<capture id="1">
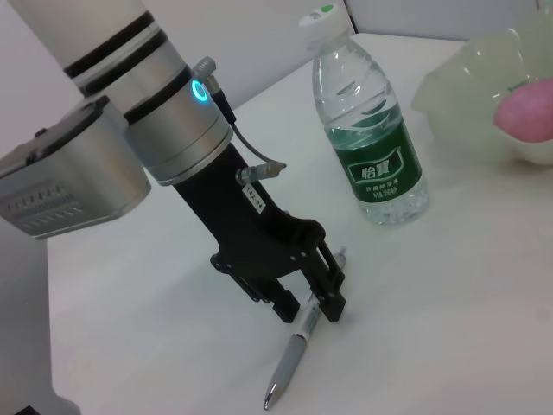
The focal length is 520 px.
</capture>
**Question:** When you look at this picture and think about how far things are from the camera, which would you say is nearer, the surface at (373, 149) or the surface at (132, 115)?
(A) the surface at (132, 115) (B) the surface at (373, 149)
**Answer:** A

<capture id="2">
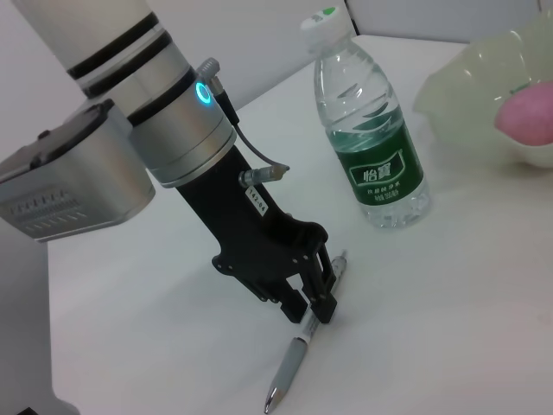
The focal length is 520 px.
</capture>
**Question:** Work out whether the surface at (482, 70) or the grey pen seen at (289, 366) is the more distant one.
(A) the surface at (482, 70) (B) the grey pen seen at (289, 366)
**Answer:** A

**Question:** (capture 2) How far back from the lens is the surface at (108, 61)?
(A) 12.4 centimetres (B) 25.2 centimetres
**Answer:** B

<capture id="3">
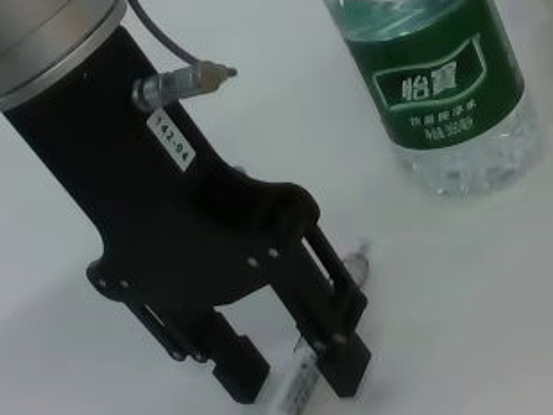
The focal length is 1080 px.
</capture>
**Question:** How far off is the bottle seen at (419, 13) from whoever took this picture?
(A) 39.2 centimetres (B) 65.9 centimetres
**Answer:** A

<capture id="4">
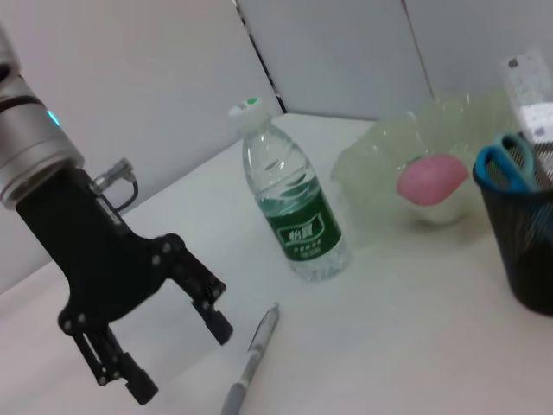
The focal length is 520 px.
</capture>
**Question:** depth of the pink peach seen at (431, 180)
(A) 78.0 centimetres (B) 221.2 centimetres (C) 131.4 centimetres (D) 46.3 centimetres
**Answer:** D

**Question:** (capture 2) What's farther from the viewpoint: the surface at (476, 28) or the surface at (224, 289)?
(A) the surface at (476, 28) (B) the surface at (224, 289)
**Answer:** A

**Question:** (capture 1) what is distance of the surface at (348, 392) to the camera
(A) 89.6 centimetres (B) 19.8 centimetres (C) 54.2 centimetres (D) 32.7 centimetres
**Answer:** D

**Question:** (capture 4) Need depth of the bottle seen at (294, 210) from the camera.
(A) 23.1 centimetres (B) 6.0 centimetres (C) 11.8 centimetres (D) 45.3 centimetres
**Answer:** D

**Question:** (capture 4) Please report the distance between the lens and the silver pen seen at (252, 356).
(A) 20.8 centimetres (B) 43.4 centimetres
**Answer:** B

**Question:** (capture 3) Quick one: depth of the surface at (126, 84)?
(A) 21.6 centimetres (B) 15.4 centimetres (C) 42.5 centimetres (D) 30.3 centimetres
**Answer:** D

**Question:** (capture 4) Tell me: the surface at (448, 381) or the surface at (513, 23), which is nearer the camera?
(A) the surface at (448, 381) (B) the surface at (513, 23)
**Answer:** A

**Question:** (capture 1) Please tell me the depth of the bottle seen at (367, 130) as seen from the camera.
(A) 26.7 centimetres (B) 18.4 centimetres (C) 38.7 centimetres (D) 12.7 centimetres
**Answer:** C

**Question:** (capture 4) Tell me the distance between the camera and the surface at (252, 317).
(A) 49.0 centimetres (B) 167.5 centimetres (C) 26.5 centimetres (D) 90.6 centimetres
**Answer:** A

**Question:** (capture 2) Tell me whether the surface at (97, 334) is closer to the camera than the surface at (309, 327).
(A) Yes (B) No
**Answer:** B

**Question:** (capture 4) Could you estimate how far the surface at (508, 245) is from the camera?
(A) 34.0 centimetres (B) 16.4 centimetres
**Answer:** A

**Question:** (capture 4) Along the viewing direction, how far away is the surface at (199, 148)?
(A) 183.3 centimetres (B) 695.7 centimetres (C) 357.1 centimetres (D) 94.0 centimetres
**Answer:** D

